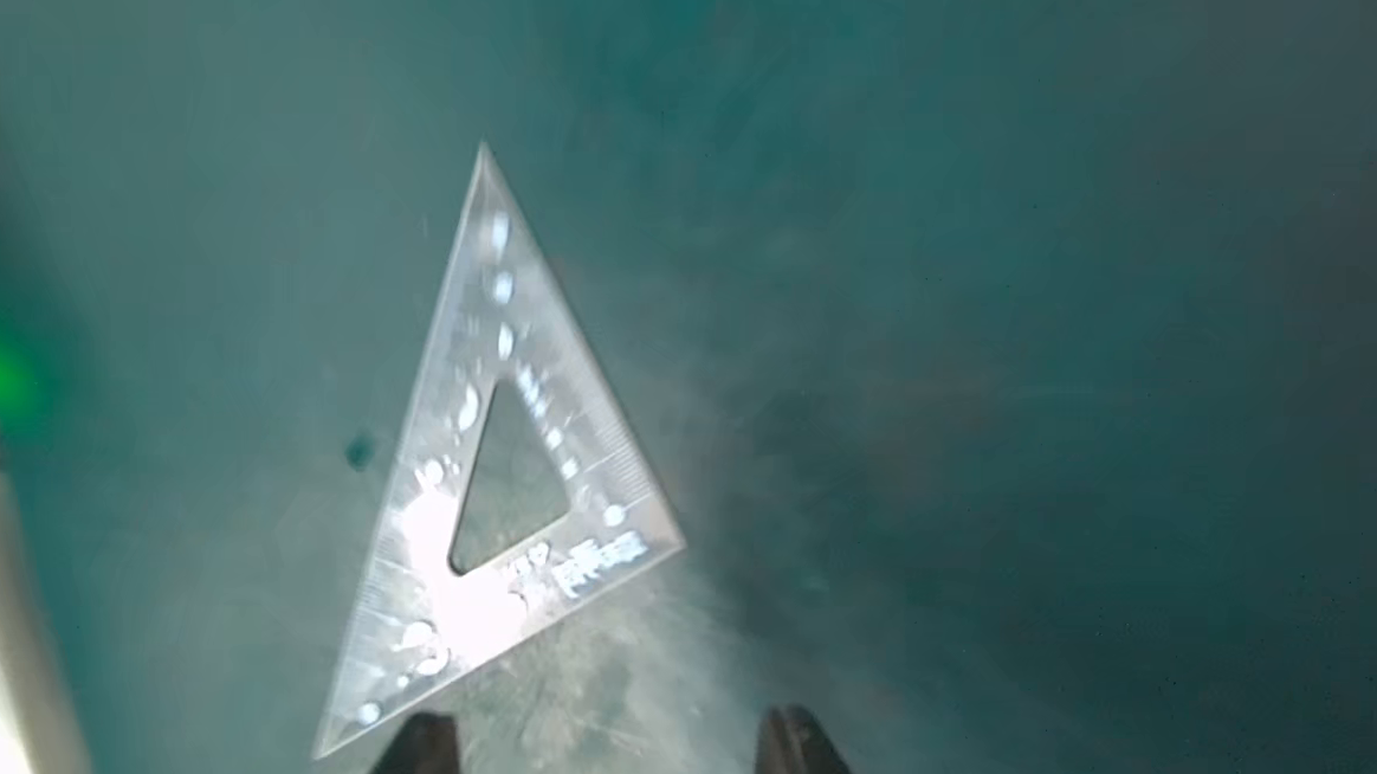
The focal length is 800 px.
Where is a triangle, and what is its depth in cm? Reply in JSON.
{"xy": [441, 619], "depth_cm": 17.0}
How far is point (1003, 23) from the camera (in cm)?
16.1
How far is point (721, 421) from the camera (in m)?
0.163
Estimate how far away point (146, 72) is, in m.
0.204
